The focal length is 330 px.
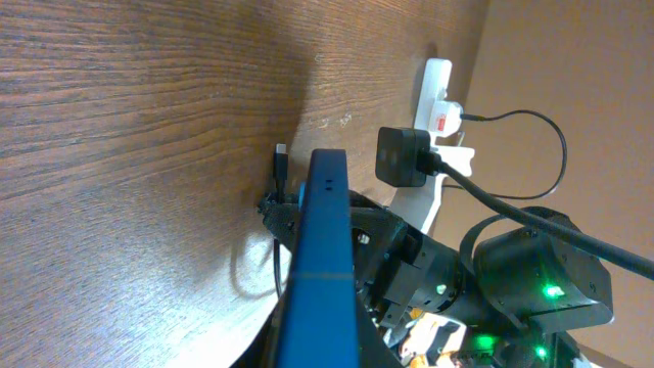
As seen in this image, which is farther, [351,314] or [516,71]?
[516,71]

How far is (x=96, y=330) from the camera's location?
163 millimetres

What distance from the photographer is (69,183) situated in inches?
5.35

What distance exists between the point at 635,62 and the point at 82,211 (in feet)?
2.985

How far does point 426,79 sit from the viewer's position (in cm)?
48.6

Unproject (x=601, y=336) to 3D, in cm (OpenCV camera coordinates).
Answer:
(67.9, 37.7, 81.5)

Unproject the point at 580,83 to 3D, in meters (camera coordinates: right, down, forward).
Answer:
(0.542, -0.217, 0.703)

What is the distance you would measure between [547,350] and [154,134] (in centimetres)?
30.5

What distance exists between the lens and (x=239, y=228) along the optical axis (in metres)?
0.234

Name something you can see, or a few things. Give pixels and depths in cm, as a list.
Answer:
- black plug (401,156): 23.6 cm
- phone (322,245): 8.8 cm
- socket (438,82): 47.9 cm

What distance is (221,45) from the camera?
0.180m

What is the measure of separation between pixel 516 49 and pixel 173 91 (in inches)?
32.40

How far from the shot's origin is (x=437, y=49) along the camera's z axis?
0.513 meters

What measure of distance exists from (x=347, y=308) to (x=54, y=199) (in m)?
0.132

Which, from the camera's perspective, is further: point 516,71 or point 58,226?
point 516,71

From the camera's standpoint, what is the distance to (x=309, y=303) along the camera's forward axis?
73 mm

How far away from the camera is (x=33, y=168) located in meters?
0.124

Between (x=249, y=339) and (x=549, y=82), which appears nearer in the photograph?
(x=249, y=339)
